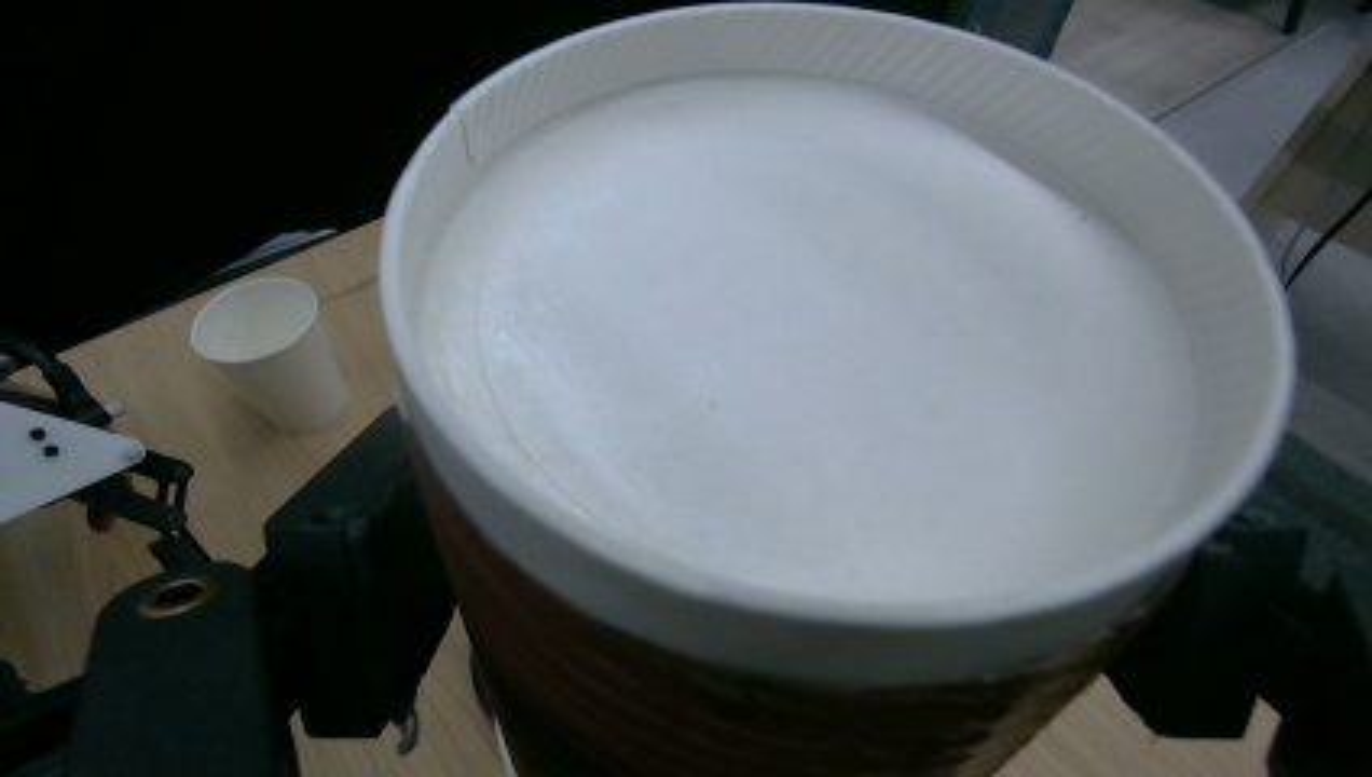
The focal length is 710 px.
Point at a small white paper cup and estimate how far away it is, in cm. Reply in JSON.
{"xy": [276, 354], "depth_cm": 43.1}
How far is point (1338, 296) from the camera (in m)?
1.571
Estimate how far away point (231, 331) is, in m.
0.463
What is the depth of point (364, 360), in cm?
53.8
